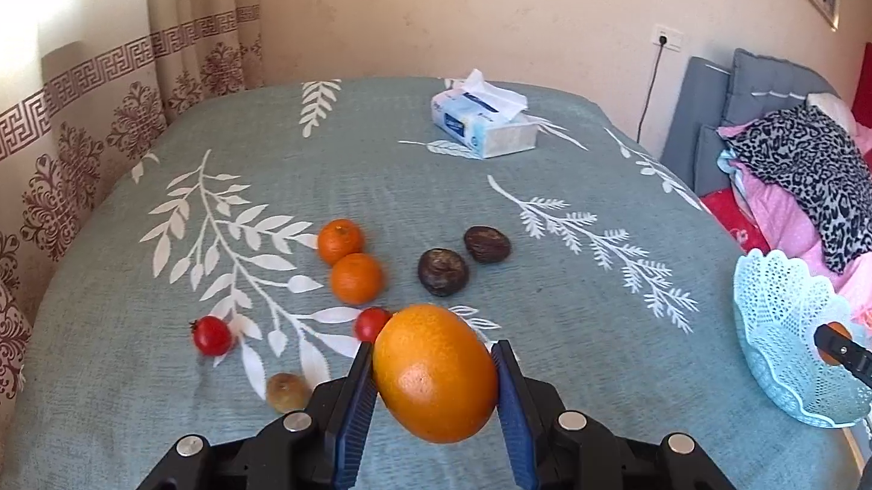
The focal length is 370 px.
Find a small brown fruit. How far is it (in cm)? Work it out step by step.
Position in the image: (486, 243)
Endpoints: (465, 244), (510, 244)
Size in the image = 510 - 465 = 45 px
Physical size ≈ 3.9 cm
Distance from the camera = focal length * physical size / size in the image = 370 * 3.9 / 45 = 32.1 cm
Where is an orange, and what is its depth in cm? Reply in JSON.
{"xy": [436, 379], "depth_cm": 9.5}
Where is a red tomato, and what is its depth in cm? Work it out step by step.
Position in the image: (373, 319)
Endpoints: (359, 339), (381, 308)
Size in the image = sqrt((381 - 359)^2 + (339 - 308)^2) = 38 px
Physical size ≈ 2.6 cm
Distance from the camera = focal length * physical size / size in the image = 370 * 2.6 / 38 = 25.3 cm
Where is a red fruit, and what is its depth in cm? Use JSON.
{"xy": [212, 336], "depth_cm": 21.9}
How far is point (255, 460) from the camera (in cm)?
6.0
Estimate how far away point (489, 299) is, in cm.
29.1
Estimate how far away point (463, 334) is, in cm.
10.5
